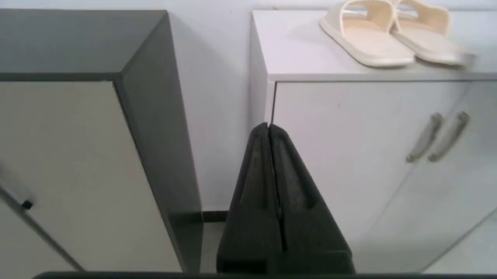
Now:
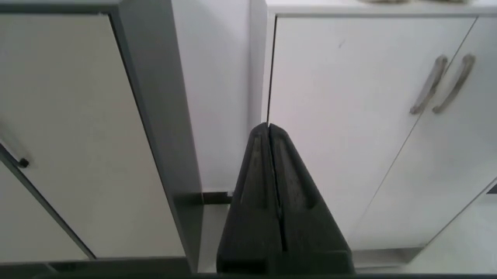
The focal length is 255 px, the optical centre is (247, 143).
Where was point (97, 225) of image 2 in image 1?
[93, 252]
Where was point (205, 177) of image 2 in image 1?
[205, 197]
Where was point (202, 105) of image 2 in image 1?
[201, 124]
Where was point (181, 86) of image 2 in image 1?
[179, 107]
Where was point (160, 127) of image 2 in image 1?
[157, 154]
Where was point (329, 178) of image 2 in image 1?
[333, 203]
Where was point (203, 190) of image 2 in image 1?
[202, 209]
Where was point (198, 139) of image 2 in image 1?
[197, 158]
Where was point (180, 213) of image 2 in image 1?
[179, 238]
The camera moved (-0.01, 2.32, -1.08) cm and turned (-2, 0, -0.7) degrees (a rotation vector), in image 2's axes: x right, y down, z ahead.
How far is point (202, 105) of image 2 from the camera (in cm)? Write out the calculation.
In image 1: (201, 124)
Lens distortion: small
Without the rotation = (201, 124) rotated by (2, 0, 0.7) degrees = (201, 114)
Disparity in y = 114 - 105 = 9 px, too small to triangulate
Estimated depth ≈ 56.3 cm
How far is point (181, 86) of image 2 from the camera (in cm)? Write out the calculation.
In image 1: (179, 107)
Lens distortion: small
Without the rotation = (179, 107) rotated by (2, 0, 0.7) degrees = (179, 97)
Disparity in y = 97 - 86 = 11 px
Pixels from centre = 97 - 143 = -46 px
Depth = (focal length · move down - pixels from centre · move ahead) / disparity = (255 · 2.32 - (-46) · (-1.08)) / 11 = (591.6 - 49.68) / 11 = 541.92 / 11 = 49.3 cm
